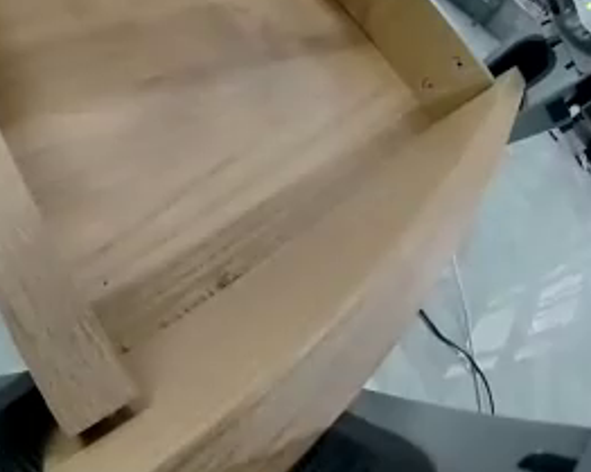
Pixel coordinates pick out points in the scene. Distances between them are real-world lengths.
[INFO] the point at <46, 202>–the point at <73, 93> distance: 5.6 centimetres
[INFO] the point at <425, 82>–the point at <118, 21> distance: 24.0 centimetres
[INFO] the point at <129, 138>–the point at <237, 84> distance: 8.0 centimetres
[INFO] closer: the point at <46, 202> or the point at <237, 84>: the point at <46, 202>
[INFO] how much farther the point at <73, 93> is than the point at <41, 355>: 5.6 centimetres
[INFO] the point at <129, 138> range from camera: 12.9 centimetres
